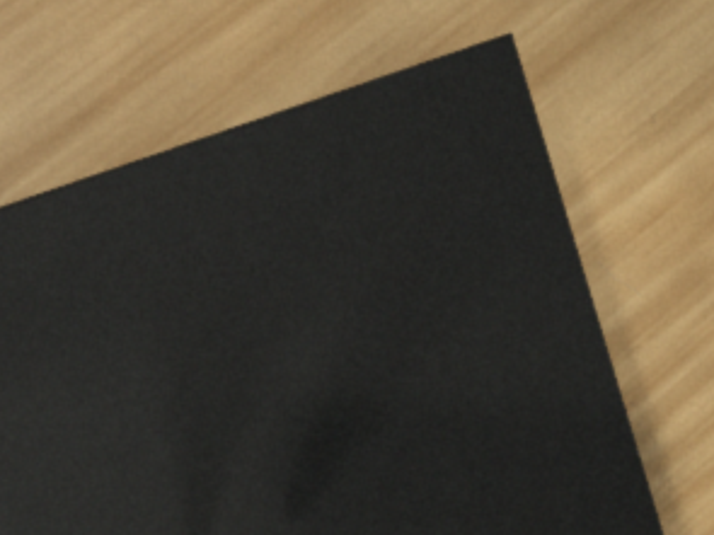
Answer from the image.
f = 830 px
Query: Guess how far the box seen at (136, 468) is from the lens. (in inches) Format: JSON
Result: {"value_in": 5.6}
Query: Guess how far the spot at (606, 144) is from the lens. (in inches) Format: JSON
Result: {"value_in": 7.8}
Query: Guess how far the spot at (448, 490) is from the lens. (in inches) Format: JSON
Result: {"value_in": 6.3}
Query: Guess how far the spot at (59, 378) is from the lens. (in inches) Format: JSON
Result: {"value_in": 5.4}
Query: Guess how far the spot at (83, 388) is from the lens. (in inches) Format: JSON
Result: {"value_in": 5.5}
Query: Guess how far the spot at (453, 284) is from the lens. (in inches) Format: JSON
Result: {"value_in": 6.3}
